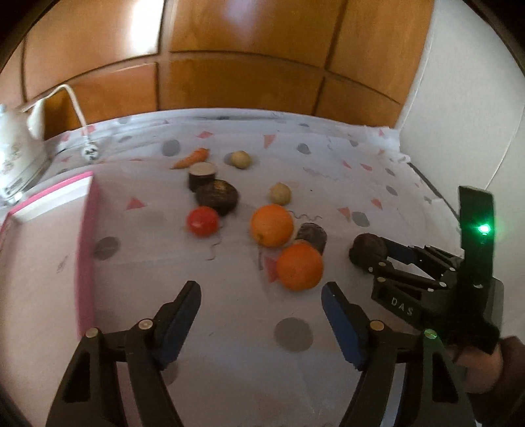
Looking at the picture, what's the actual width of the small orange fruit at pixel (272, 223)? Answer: It measures about 3.9 cm.
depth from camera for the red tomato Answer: Its depth is about 17.5 cm.
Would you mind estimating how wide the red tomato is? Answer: Close to 2.9 cm.
